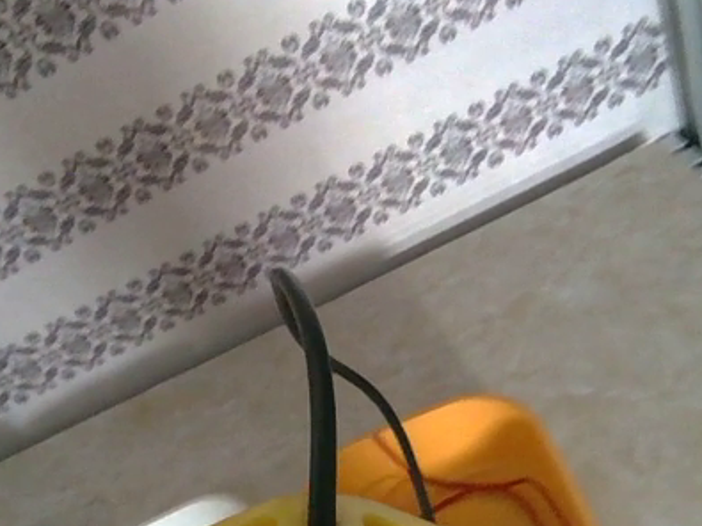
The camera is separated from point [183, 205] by 25 inches.
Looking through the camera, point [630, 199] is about 24 inches away.
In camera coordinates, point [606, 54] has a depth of 25 inches.
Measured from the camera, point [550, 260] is 24 inches away.
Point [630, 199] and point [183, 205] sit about 15 inches from each other.
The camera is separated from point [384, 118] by 24 inches.
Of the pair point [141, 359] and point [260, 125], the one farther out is point [141, 359].
